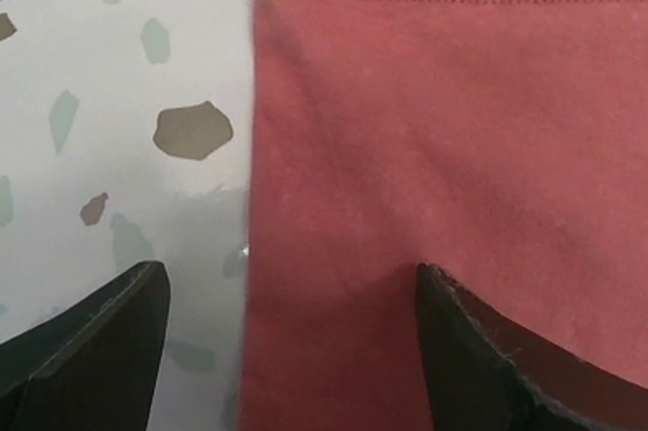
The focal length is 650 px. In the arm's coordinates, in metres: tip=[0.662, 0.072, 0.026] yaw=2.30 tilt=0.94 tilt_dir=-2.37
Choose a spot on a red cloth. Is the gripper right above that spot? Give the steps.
Red cloth: pixel (585, 115)
Spot straight below the gripper: (292, 274)
Error right in the image: about 0.070 m
Error up in the image: about 0.038 m
Image right, in the arm's axes = (cos(yaw), sin(yaw)) = (cos(2.30), sin(2.30)) = (-0.666, 0.746)
Image up, in the arm's axes = (-sin(yaw), cos(yaw)) = (-0.746, -0.666)
Move = error right * image right + error up * image up = 0.070 * (-0.666, 0.746) + 0.038 * (-0.746, -0.666) = (-0.075, 0.027) m
Target = tip + move = (0.662, 0.072) + (-0.075, 0.027) = (0.587, 0.099) m
Length of the move = sqrt((-0.075)^2 + 0.027^2) = 0.080 m
Lined up (within 0.02 m)? 0.080 >= 0.02, so no
